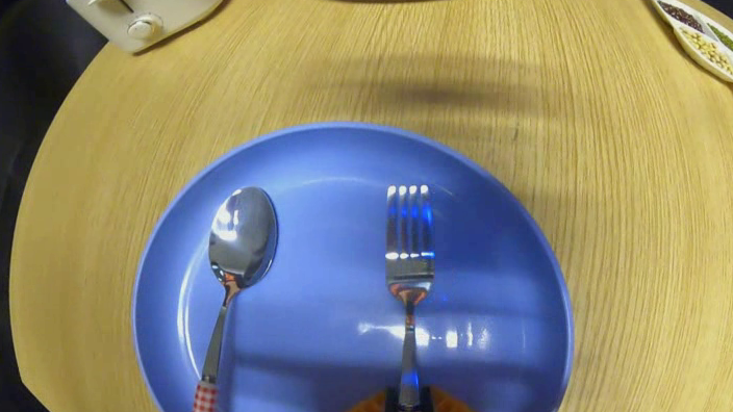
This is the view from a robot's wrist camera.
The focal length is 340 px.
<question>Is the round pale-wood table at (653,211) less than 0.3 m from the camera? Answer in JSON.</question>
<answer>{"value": true}</answer>
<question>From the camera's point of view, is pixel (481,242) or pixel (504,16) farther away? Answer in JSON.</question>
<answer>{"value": "pixel (504,16)"}</answer>
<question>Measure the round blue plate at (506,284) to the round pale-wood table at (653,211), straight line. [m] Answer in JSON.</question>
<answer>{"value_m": 0.110}</answer>
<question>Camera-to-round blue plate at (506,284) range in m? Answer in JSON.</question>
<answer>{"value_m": 0.136}</answer>
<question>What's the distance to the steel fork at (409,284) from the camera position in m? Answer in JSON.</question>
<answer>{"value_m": 0.144}</answer>
